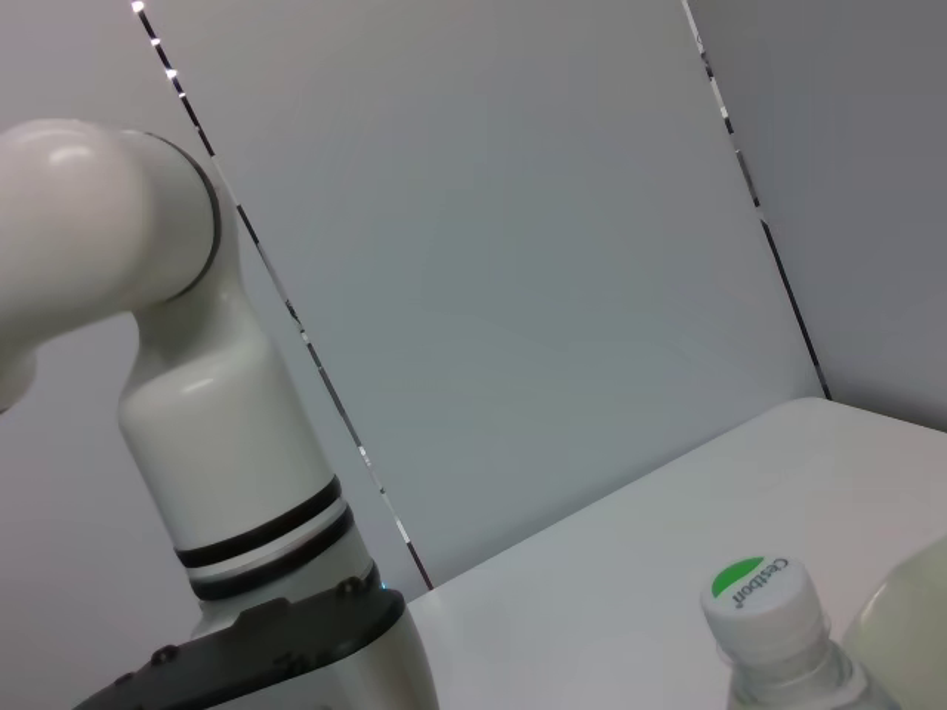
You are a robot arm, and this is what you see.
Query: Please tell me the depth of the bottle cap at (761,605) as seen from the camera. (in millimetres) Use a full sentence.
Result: The bottle cap at (761,605) is at a depth of 253 millimetres.
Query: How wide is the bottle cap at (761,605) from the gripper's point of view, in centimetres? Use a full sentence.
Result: The bottle cap at (761,605) has a width of 3.1 centimetres.
